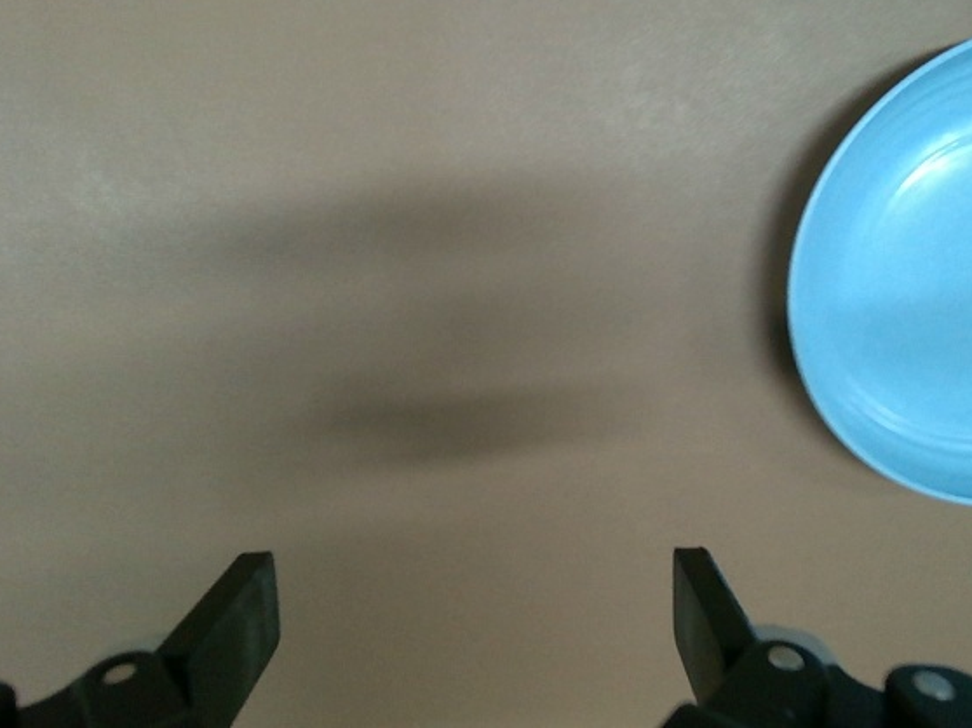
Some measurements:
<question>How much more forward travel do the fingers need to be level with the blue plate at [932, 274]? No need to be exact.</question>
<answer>0.13 m.</answer>
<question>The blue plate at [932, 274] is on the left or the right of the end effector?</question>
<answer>Right.</answer>
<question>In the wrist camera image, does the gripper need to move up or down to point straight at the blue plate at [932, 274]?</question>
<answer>Up.</answer>
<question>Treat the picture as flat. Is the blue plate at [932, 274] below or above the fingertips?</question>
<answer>Above.</answer>
